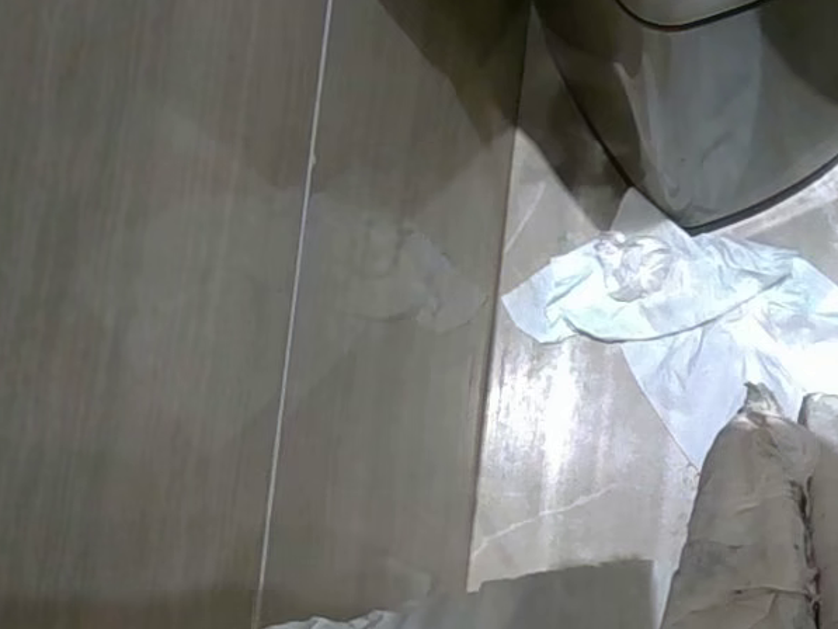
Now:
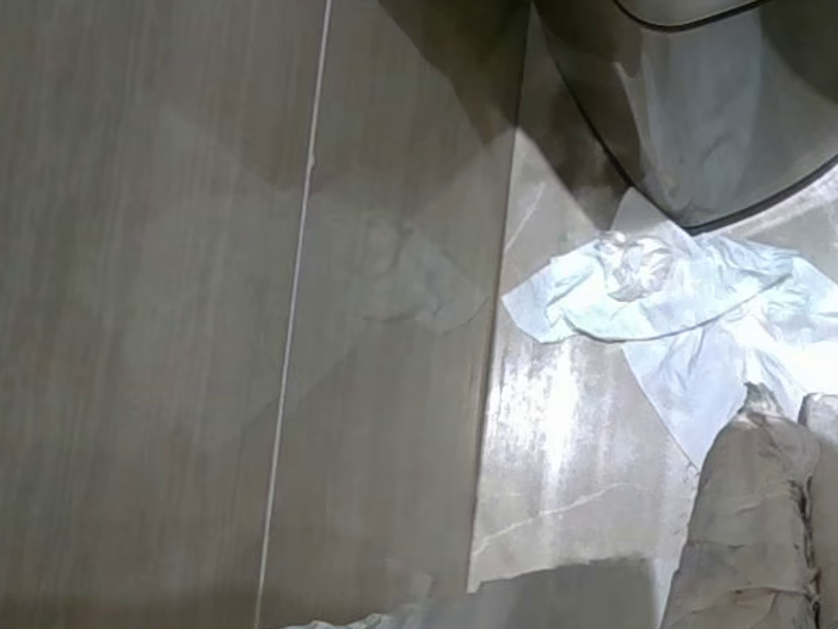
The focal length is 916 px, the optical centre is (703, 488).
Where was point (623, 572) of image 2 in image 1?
[623, 572]
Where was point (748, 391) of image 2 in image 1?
[748, 391]
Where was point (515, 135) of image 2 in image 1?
[515, 135]
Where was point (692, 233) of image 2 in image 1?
[692, 234]
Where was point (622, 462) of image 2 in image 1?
[621, 462]
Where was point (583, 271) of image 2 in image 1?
[582, 271]
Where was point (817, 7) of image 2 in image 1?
[818, 7]
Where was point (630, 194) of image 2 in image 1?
[630, 194]
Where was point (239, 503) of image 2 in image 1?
[239, 502]
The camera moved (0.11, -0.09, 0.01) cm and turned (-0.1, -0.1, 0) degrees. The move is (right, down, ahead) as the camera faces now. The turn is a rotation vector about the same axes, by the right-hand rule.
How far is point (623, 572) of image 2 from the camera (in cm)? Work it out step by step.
In image 1: (623, 572)
Lens distortion: small
Without the rotation = (623, 572) rotated by (0.1, 0.1, 0) degrees = (625, 570)
Disparity in x = 625 - 623 = 2 px, too small to triangulate
Estimated depth ~ 63.0 cm
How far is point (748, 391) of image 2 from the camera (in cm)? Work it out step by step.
In image 1: (748, 391)
Lens distortion: small
Without the rotation = (748, 391) rotated by (0.1, 0.1, 0) degrees = (750, 389)
Disparity in x = 750 - 748 = 2 px, too small to triangulate
Estimated depth ~ 63.2 cm
